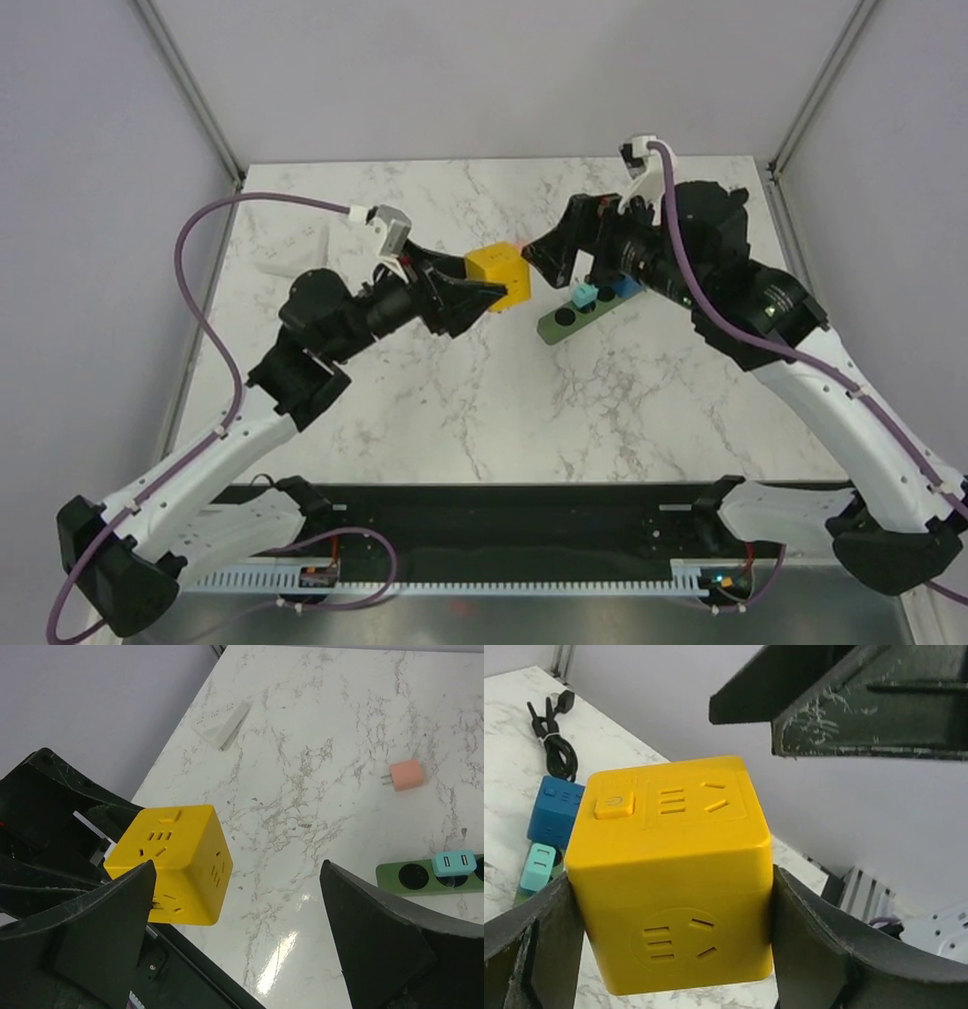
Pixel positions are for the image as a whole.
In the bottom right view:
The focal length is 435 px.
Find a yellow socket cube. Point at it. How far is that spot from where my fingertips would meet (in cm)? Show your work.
Where the fingertips would meet: pixel (678, 878), depth ≈ 14.9 cm
Yellow socket cube: pixel (672, 878), depth ≈ 12.1 cm
Forward = object depth − fingertip depth = 12.1 − 14.9 = -2.8 cm
Right of the fingertips ≈ -0.1 cm
Down from the fingertips ≈ -0.3 cm
Total distance = √(forward² + right² + down²) = √((-2.8)² + (-0.1)² + (-0.3)²) = 2.8 cm
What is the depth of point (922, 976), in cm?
6.0
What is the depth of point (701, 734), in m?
0.841
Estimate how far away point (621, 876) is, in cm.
12.0
